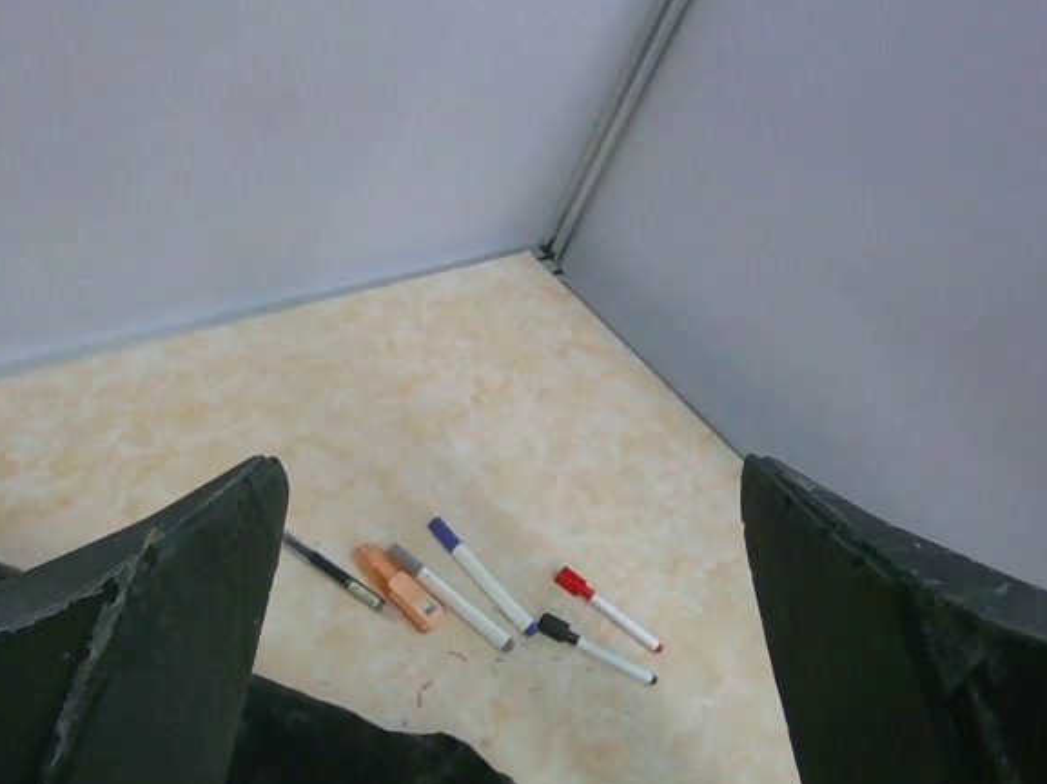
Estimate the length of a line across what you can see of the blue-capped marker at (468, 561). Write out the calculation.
Real size ≈ 12.2 cm
Edge pixels: (432, 522), (533, 633)
Apparent size = √((533 - 432)² + (633 - 522)²) = 150 px
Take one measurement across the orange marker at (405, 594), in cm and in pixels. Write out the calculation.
Real size ≈ 8.6 cm
Edge pixels: (358, 547), (436, 625)
Apparent size = √((436 - 358)² + (625 - 547)²) = 110 px
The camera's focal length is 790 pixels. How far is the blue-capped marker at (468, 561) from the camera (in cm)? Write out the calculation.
Distance = focal length × real size / apparent size = 790 × 12.2 / 150 = 64.3 cm
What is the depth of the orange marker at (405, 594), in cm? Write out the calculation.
Distance = focal length × real size / apparent size = 790 × 8.6 / 110 = 61.8 cm
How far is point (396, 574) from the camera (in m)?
0.600
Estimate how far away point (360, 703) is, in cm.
53.6
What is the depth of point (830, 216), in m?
0.812
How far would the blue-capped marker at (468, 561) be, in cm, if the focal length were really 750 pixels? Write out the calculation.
Distance = focal length × real size / apparent size = 750 × 12.2 / 150 = 61.0 cm
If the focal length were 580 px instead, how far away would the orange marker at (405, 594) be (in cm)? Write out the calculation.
Distance = focal length × real size / apparent size = 580 × 8.6 / 110 = 45.3 cm
